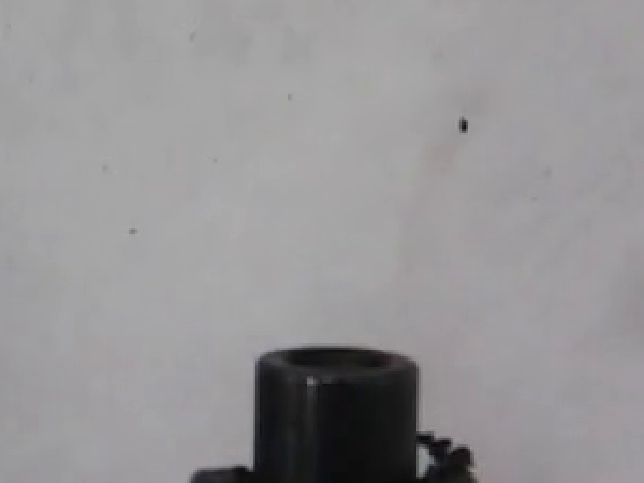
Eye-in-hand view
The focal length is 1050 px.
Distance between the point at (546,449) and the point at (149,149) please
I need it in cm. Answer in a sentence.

I'd say 13.8 cm.

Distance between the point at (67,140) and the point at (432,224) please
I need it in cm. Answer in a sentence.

I'd say 10.4 cm.

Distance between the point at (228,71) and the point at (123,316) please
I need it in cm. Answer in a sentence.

I'd say 7.5 cm.

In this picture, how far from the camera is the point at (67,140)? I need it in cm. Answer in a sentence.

It's about 29.4 cm away.

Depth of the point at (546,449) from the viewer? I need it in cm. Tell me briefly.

29.2 cm from the camera.

